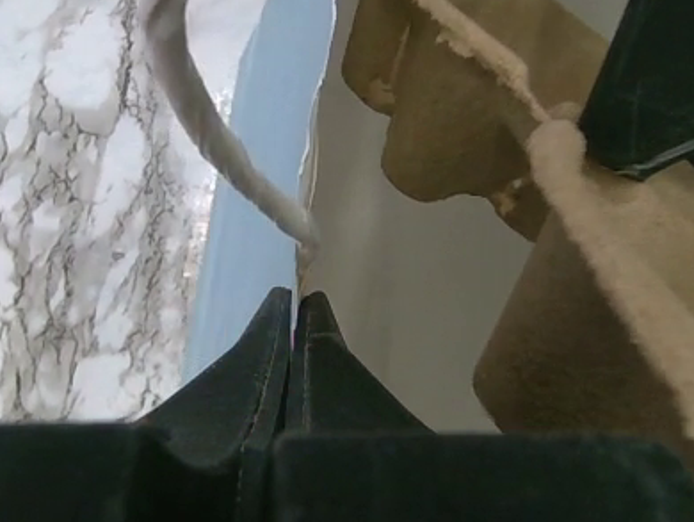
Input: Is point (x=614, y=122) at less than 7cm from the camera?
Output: no
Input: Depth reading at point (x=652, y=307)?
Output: 8.8cm
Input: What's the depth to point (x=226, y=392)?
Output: 9.0cm
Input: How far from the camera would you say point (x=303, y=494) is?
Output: 3.3cm
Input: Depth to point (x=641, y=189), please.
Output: 12.3cm
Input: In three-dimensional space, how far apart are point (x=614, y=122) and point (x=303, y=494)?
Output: 10.8cm
